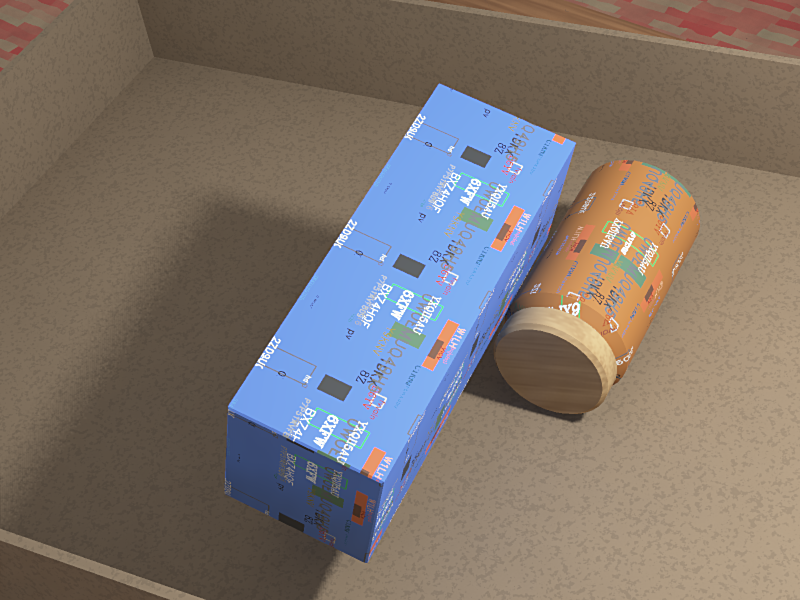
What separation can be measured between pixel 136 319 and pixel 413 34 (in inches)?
8.86

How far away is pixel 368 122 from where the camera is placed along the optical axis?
3.154 ft

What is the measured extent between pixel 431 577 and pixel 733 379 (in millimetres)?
175

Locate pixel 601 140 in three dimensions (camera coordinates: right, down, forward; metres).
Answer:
(0.112, -0.089, 0.919)

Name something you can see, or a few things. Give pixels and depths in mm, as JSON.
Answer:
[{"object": "jar", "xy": [596, 287], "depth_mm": 748}]

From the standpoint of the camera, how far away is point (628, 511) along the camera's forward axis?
2.387 feet

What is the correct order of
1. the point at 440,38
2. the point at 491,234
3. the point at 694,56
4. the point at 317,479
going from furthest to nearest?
the point at 440,38, the point at 694,56, the point at 491,234, the point at 317,479

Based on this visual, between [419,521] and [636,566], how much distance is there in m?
0.099

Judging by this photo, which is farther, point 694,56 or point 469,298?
point 694,56

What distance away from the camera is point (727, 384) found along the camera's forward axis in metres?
0.774

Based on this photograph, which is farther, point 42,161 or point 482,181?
point 42,161

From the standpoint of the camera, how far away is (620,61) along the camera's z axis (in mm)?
875

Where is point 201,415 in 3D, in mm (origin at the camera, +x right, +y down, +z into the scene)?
(-97, 56, 807)

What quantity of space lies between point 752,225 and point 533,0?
0.256m

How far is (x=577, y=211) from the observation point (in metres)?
0.792

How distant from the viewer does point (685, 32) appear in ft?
7.094

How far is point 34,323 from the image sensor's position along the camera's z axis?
0.874 metres

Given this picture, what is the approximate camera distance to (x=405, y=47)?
0.939m
